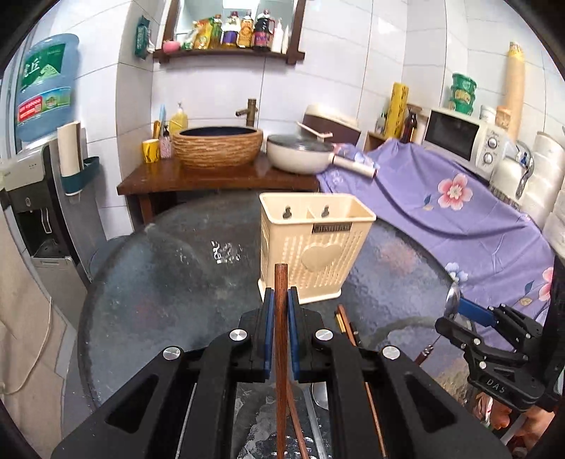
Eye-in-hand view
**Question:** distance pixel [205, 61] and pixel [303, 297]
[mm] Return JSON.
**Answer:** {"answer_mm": 1157}

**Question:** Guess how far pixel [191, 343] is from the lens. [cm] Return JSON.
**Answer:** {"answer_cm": 24.8}

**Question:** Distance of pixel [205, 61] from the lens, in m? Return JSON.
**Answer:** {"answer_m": 0.774}

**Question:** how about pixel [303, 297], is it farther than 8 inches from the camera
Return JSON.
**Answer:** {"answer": true}

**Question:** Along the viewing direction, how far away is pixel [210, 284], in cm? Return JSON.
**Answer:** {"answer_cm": 34.2}

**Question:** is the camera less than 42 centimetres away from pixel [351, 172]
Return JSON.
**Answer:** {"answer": false}

